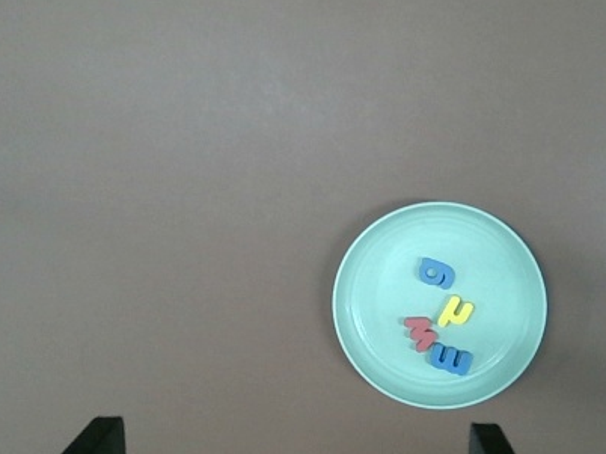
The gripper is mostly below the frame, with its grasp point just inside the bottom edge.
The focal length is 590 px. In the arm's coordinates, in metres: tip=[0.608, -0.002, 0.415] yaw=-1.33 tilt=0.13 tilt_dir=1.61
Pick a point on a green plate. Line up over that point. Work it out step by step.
Green plate: at (382, 288)
Going straight down, the gripper lands at: (378, 267)
Gap right in the image ≈ 0.003 m
Gap up in the image ≈ -0.022 m
Image right, in the arm's axes = (cos(yaw), sin(yaw)) = (cos(-1.33), sin(-1.33)) = (0.238, -0.971)
Image up, in the arm's axes = (-sin(yaw), cos(yaw)) = (0.971, 0.238)
Move = gap right * image right + gap up * image up = 0.003 * (0.238, -0.971) + (-0.022) * (0.971, 0.238) = (-0.021, -0.008) m
Goal = tip + move = (0.608, -0.002) + (-0.021, -0.008) = (0.587, -0.010) m
Distance to move = sqrt((-0.021)^2 + (-0.008)^2) = 0.022 m
Already lined up (within 0.02 m)? 0.022 >= 0.02, so no
